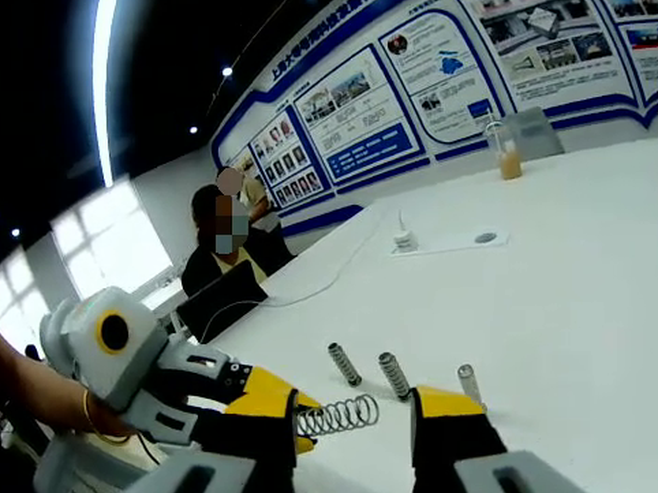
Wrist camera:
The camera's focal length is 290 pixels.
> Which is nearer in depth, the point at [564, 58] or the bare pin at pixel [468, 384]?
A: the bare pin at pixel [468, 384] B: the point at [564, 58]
A: the bare pin at pixel [468, 384]
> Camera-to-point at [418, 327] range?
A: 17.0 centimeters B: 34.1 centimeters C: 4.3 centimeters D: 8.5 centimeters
B: 34.1 centimeters
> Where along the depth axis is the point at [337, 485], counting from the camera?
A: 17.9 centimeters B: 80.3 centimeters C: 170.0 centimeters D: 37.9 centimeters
A: 17.9 centimeters
